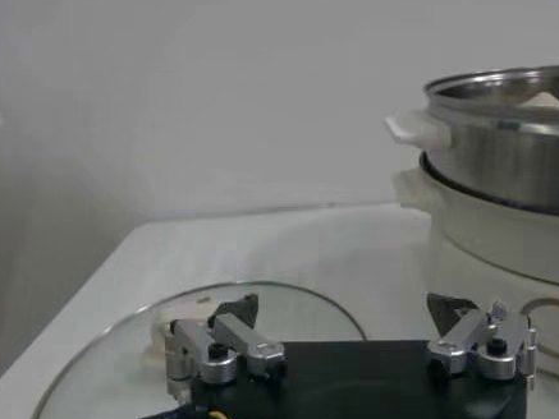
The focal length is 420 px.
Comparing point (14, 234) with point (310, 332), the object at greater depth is point (14, 234).
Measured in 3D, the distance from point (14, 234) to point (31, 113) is 21.6 cm.
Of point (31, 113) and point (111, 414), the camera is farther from point (31, 113).
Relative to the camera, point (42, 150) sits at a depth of 69.5 cm.
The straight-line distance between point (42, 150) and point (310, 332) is 53.4 cm.
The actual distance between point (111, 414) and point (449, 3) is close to 63.9 cm.
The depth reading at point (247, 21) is 60.5 cm.
